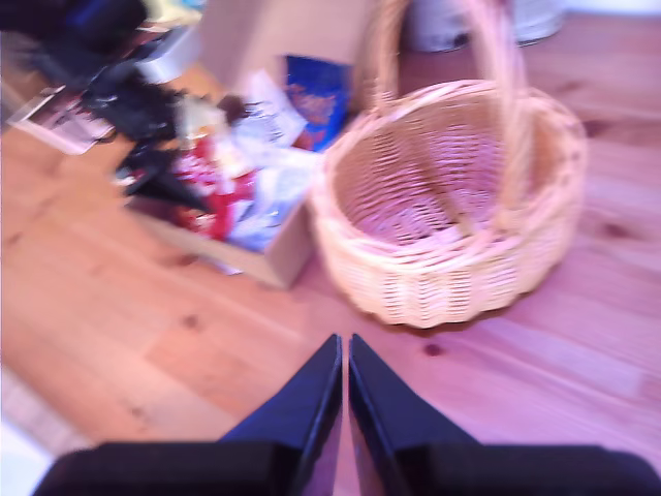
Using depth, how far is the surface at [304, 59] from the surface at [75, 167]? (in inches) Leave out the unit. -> 16.0
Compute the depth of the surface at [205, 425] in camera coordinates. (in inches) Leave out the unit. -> 16.5
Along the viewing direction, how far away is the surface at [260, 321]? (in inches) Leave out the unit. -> 18.3
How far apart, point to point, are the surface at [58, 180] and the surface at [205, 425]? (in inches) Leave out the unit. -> 18.6
